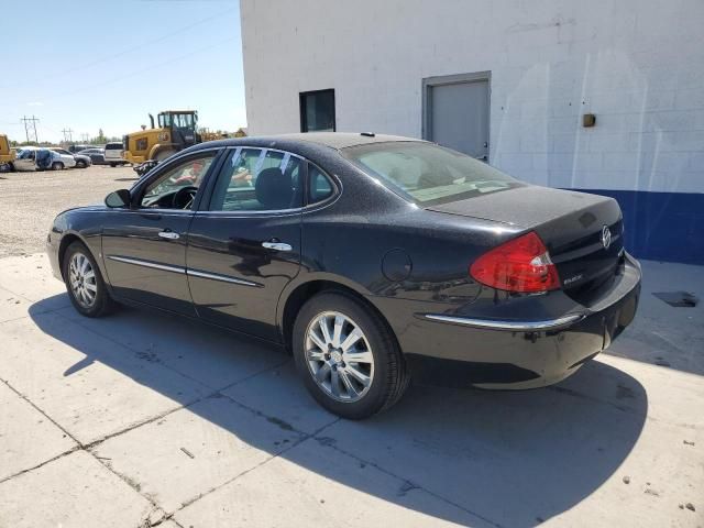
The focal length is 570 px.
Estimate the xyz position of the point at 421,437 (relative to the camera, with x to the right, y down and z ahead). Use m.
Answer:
(0.37, 0.93, 3.04)

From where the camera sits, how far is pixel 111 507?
2549mm

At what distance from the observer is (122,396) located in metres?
3.59

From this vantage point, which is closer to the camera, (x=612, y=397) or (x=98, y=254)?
(x=612, y=397)

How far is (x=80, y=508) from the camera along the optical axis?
255 cm

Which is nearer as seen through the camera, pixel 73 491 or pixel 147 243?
pixel 73 491

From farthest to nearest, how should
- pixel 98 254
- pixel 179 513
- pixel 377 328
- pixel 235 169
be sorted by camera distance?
pixel 98 254, pixel 235 169, pixel 377 328, pixel 179 513

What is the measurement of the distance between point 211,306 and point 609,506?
2.58 m

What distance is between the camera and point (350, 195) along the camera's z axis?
3.12 meters

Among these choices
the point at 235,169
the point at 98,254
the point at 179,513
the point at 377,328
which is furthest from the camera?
the point at 98,254

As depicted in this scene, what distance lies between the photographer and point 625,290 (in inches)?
121

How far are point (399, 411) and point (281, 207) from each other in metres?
1.39

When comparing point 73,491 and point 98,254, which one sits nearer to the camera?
point 73,491

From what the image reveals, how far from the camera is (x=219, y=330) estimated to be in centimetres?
389

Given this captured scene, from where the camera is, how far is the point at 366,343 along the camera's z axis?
301 cm

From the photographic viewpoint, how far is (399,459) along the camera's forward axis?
2.84 meters

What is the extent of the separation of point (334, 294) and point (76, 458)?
1577 millimetres

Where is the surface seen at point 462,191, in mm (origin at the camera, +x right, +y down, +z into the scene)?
(638, -416, 3285)

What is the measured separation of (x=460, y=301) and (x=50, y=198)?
1782cm

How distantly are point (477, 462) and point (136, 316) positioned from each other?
11.3 feet

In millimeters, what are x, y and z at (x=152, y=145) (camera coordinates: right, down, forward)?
(-10067, -5962, 28688)

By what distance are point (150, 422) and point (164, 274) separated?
1213 mm

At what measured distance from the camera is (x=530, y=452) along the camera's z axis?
2877mm
